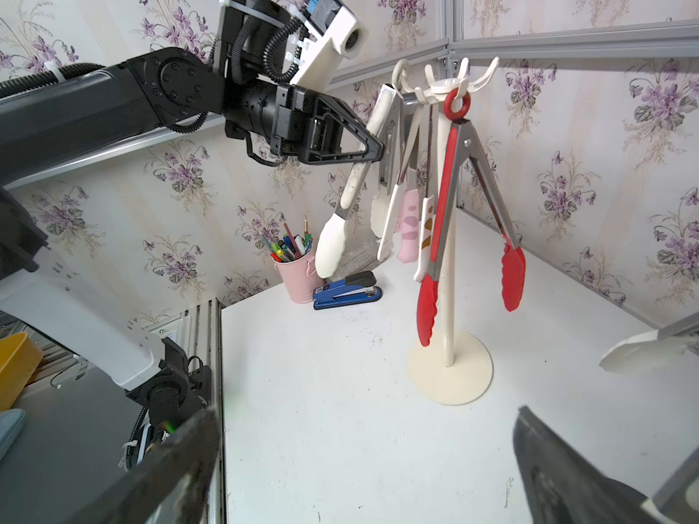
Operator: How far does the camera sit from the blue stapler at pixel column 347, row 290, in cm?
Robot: 65.0 centimeters
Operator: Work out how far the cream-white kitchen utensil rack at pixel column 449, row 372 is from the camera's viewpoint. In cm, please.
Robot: 48.9 centimeters
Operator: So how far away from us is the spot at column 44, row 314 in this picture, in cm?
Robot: 33.4 centimeters
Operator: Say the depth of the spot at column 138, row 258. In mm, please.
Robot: 681 millimeters
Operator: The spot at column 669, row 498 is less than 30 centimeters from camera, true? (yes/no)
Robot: yes
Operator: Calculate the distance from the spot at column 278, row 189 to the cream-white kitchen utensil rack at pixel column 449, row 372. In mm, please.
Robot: 533 millimeters
